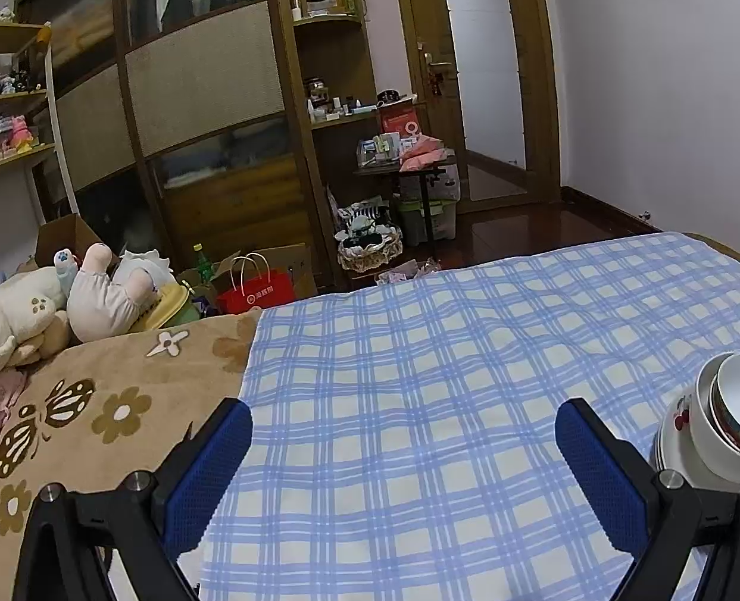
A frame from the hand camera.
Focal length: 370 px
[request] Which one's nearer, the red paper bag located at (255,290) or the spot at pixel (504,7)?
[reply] the red paper bag located at (255,290)
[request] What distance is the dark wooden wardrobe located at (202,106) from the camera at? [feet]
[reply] about 3.9 ft
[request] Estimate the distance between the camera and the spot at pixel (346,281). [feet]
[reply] about 4.9 ft
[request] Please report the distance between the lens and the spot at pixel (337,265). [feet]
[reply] about 5.0 ft
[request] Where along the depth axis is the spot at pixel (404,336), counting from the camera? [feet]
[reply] about 1.6 ft
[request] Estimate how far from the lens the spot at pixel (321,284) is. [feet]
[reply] about 5.2 ft
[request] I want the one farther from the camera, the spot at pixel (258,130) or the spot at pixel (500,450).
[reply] the spot at pixel (258,130)
